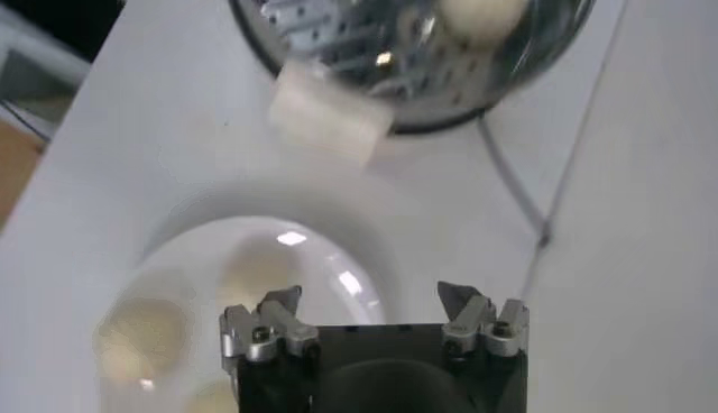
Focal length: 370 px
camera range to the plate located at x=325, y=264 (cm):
44.5
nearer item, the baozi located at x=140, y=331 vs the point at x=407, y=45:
point at x=407, y=45
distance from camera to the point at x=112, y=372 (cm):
40.0
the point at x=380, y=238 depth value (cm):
47.4
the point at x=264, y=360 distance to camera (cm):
14.6
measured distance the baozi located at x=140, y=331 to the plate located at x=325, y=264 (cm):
21.5
